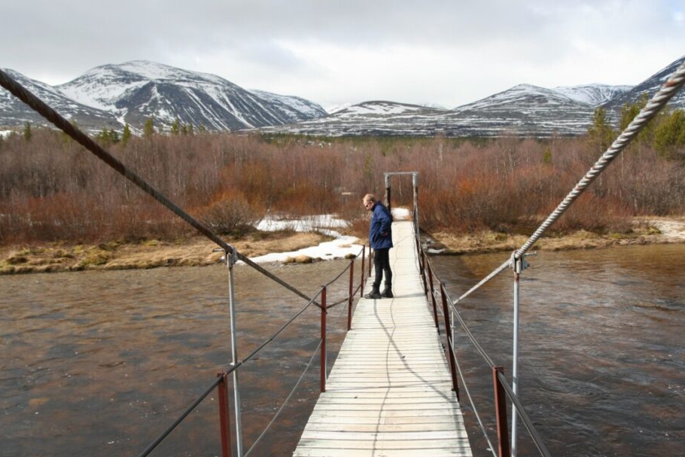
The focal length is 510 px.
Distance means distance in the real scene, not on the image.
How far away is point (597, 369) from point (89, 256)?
72.1 feet

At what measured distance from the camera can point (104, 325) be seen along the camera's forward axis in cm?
1304

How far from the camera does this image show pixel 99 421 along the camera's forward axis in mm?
7759

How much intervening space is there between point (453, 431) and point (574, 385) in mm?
4705

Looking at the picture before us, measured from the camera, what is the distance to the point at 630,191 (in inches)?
1357

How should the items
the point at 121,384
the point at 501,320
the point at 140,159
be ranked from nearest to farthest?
the point at 121,384 < the point at 501,320 < the point at 140,159

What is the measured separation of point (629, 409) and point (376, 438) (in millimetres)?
4915

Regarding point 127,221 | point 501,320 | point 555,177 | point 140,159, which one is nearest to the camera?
point 501,320

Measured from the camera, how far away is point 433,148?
5877 cm

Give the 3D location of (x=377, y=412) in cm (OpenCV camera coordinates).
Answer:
(34, 180, 503)

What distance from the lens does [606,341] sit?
10.4 metres

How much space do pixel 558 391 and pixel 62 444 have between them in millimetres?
7414

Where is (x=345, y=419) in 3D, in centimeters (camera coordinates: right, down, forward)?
(3, 184, 493)

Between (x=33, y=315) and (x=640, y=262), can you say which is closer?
(x=33, y=315)

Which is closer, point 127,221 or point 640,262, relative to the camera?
point 640,262

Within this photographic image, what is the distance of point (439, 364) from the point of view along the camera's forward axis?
20.3 ft

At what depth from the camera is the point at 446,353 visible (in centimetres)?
727

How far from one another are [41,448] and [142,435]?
4.45 feet

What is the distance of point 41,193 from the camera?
135ft

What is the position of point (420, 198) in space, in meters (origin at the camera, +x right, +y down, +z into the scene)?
(4.55, -1.76, 29.71)

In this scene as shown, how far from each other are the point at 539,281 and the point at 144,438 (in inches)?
513

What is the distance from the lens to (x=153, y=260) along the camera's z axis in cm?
2283

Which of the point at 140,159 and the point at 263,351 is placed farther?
the point at 140,159
